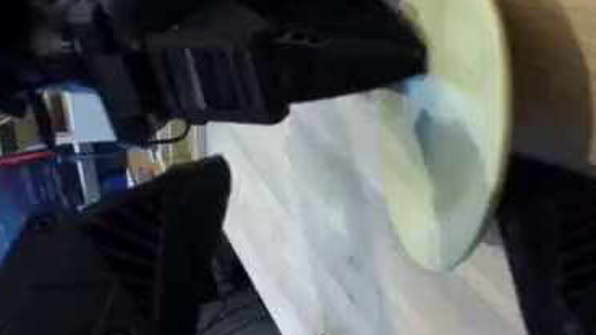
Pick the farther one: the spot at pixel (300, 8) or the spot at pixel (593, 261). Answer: the spot at pixel (300, 8)
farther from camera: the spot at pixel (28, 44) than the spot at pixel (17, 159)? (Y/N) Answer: N
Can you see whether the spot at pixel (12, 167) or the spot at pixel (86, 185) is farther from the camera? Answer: the spot at pixel (86, 185)
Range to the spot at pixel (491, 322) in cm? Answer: 24.3 cm
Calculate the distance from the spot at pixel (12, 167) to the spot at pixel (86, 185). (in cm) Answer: 53.7 cm
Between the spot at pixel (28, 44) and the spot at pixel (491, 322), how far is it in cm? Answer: 24.9 cm
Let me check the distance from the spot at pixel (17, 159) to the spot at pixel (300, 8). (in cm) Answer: 156.4 cm
